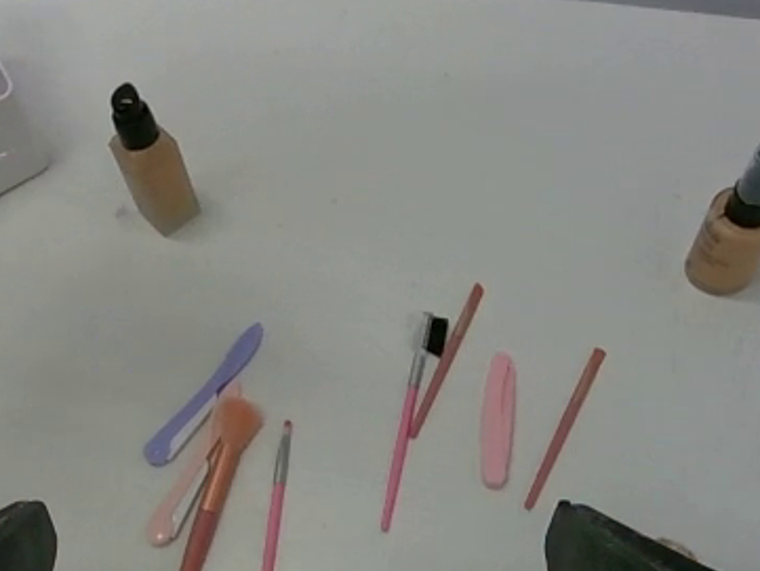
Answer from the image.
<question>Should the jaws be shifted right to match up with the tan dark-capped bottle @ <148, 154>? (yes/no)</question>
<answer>no</answer>
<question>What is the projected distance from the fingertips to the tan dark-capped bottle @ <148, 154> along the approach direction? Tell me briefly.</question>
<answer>Close to 346 mm.</answer>
